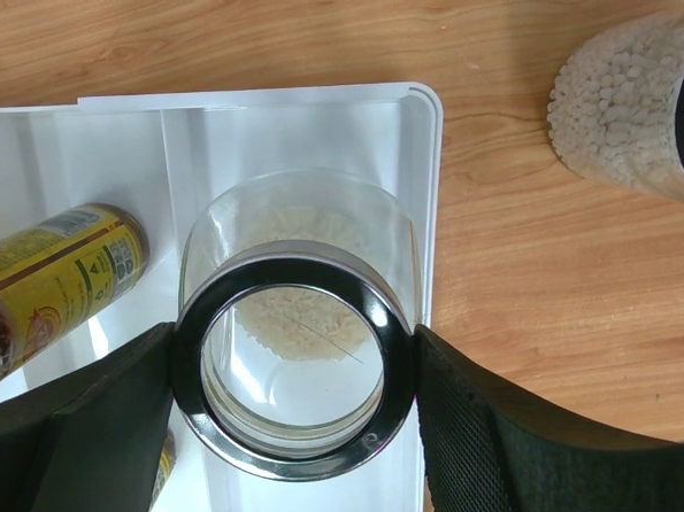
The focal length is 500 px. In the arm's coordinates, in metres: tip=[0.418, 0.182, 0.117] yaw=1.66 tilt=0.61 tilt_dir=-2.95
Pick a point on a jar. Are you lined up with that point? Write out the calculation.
Jar: at (676, 108)
Where the gripper would land if lowered vertically: (294, 330)
Error right in the picture ≈ 0.104 m
Error up in the picture ≈ 0.066 m
Picture right, in the arm's axes = (cos(yaw), sin(yaw)) = (cos(1.66), sin(1.66)) = (-0.089, 0.996)
Picture up, in the arm's axes = (-sin(yaw), cos(yaw)) = (-0.996, -0.089)
Move = error right * picture right + error up * picture up = 0.104 * (-0.089, 0.996) + 0.066 * (-0.996, -0.089) = (-0.075, 0.098) m
New position = tip + move = (0.418, 0.182) + (-0.075, 0.098) = (0.343, 0.280) m
Distance to move = sqrt((-0.075)^2 + 0.098^2) = 0.123 m
Lined up (within 0.02 m)? 0.123 >= 0.02, so no
